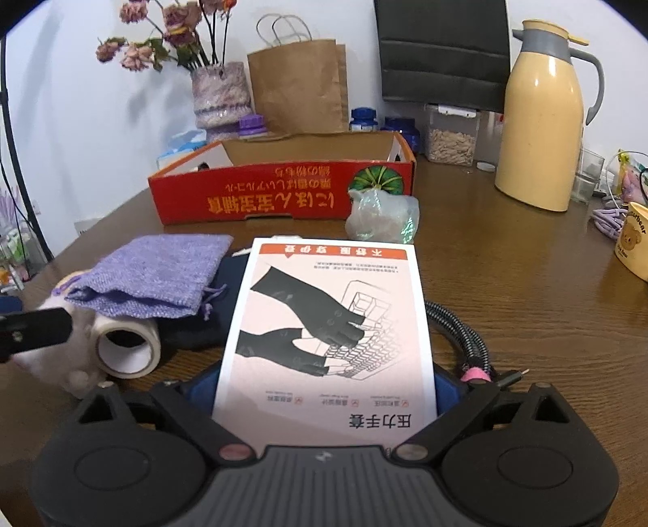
(1) What's the camera's distance to the surface at (72, 343) (inches)?
Solution: About 4.8 inches
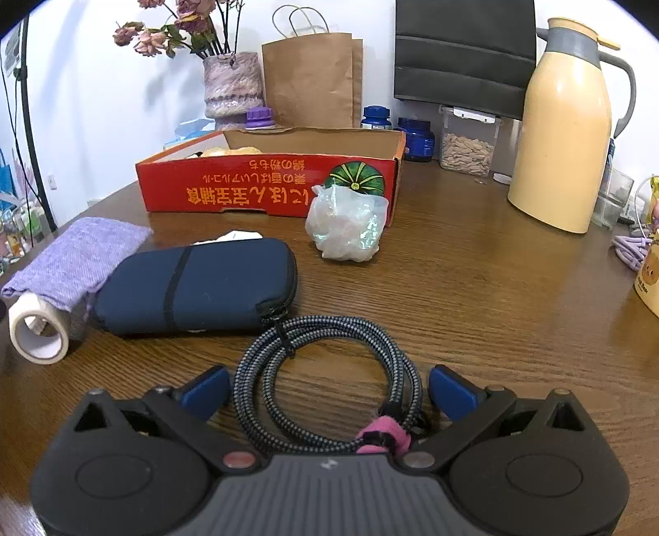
(2) What's the camera's distance to the surface at (358, 386) (inches)?
Solution: About 6.0 inches
